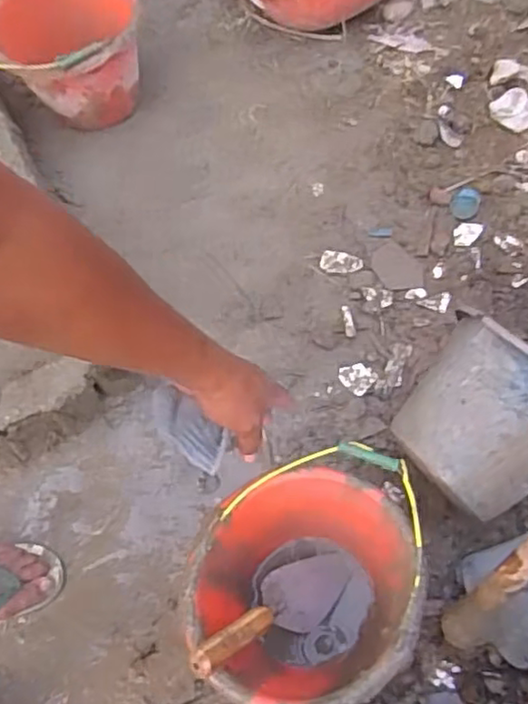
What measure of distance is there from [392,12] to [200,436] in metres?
1.269

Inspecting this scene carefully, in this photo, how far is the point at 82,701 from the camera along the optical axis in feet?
2.916

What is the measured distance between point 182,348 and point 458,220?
33.60 inches

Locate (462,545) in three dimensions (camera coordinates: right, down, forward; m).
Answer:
(0.299, 0.293, 0.915)

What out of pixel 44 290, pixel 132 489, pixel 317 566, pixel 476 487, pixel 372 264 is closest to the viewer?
pixel 44 290

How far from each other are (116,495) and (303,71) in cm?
98.2

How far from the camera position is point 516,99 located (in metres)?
1.313

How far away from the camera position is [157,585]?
94.0 cm

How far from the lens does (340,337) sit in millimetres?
1123

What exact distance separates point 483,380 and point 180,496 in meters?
0.492

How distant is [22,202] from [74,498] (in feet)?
2.507

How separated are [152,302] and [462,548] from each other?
0.663 metres

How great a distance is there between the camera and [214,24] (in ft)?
4.933

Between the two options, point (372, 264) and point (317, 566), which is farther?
point (372, 264)

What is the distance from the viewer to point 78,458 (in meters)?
1.051

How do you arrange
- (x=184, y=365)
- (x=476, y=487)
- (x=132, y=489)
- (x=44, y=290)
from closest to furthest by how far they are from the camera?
(x=44, y=290)
(x=184, y=365)
(x=476, y=487)
(x=132, y=489)

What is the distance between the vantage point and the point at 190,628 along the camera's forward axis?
2.350 ft

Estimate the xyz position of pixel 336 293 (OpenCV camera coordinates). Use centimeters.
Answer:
(13.4, -10.1, 117.0)

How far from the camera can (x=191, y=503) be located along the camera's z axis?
98.7cm

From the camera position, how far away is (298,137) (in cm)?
136.7

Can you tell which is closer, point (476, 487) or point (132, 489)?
point (476, 487)

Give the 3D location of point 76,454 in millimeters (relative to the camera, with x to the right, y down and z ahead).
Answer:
(-295, 168, 1055)

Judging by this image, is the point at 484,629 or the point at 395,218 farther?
the point at 395,218
